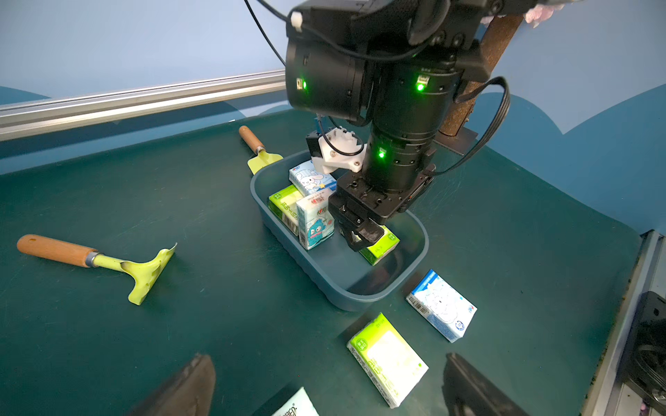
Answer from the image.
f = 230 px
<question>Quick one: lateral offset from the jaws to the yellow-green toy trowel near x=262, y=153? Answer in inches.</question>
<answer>It's 4.8 in to the left.</answer>
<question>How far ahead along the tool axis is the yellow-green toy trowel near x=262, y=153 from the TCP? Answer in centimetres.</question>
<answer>37.0 cm.</answer>
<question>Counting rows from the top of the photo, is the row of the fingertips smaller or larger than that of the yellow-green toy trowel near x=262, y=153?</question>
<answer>The row number is larger for the fingertips.</answer>
